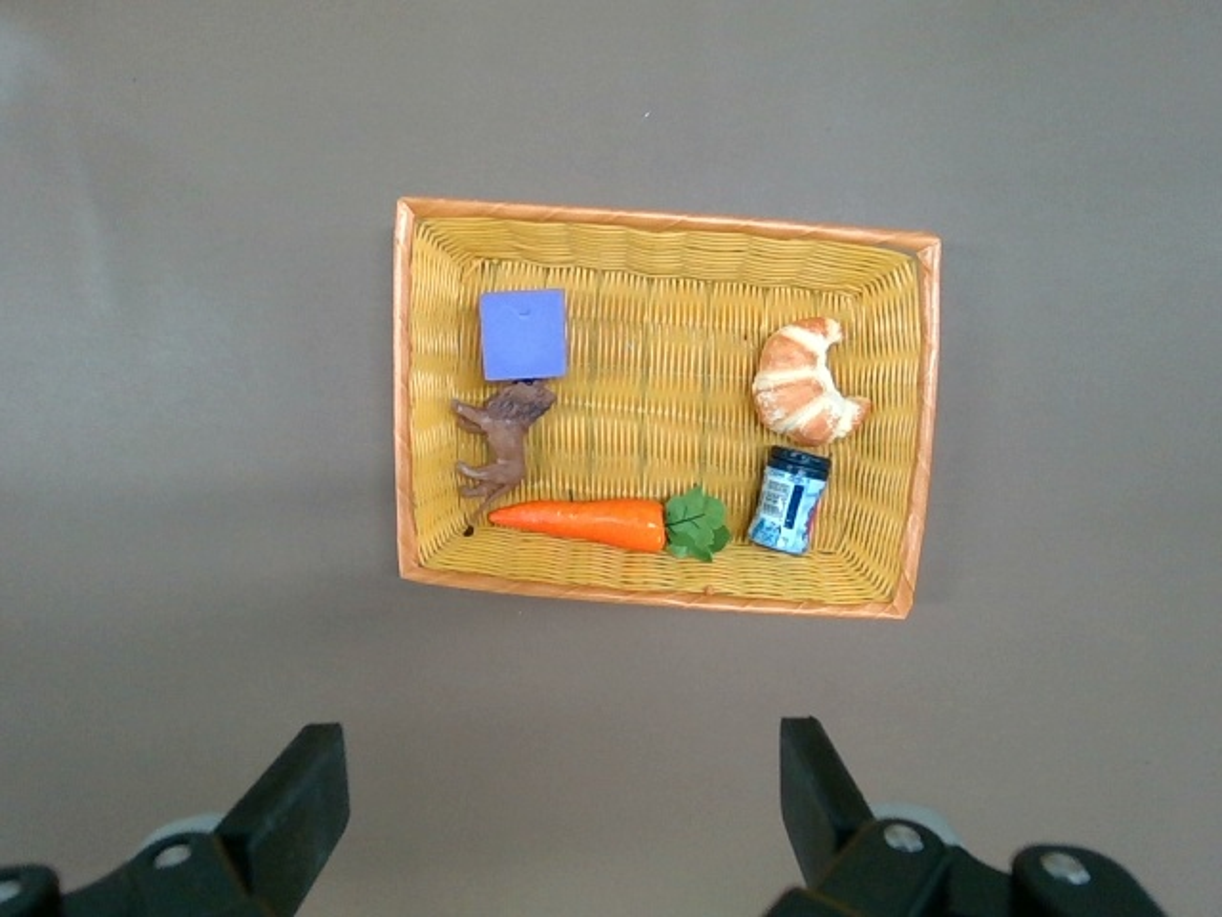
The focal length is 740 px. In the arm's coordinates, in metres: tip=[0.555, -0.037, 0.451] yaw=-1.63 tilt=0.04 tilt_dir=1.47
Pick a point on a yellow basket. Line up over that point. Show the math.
Yellow basket: pixel (426, 423)
Spot straight below the gripper: (620, 473)
Gap right in the image ≈ -0.144 m
Gap up in the image ≈ 0.045 m
Image right, in the arm's axes = (cos(yaw), sin(yaw)) = (cos(-1.63), sin(-1.63)) = (-0.059, -0.998)
Image up, in the arm's axes = (-sin(yaw), cos(yaw)) = (0.998, -0.059)
Move = gap right × image right + gap up × image up = -0.144 × (-0.059, -0.998) + 0.045 × (0.998, -0.059) = (0.053, 0.141) m
Target = tip + move = (0.555, -0.037) + (0.053, 0.141) = (0.608, 0.104) m
Length of the move = √(0.053² + 0.141²) = 0.151 m
Already lined up (within 0.02 m)? 0.151 ≥ 0.02, so no
